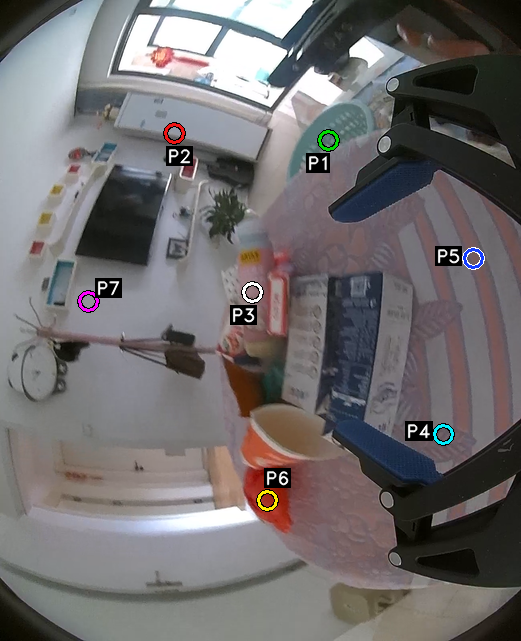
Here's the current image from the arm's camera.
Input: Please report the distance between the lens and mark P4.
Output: ~133 millimetres
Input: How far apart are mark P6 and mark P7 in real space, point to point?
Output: ~1786 millimetres
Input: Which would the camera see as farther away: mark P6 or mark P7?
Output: Mark P7
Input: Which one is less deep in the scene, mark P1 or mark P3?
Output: Mark P3
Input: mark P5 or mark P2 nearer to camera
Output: Mark P5
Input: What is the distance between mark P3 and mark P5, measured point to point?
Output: ~233 millimetres
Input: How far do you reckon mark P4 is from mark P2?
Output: ~2890 millimetres
